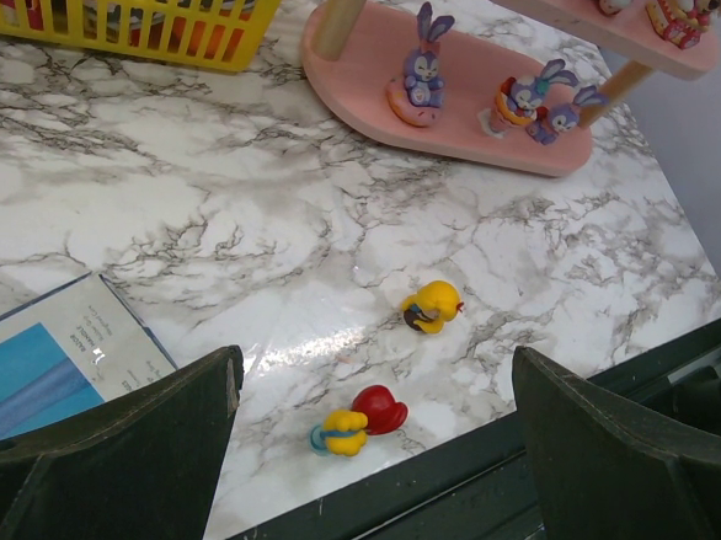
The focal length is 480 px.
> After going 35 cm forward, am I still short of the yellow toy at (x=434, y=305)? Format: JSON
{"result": false}
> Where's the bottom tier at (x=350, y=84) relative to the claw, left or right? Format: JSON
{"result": "left"}
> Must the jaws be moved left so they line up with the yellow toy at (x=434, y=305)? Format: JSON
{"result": false}
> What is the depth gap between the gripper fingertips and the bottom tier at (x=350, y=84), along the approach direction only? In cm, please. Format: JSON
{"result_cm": 37.4}
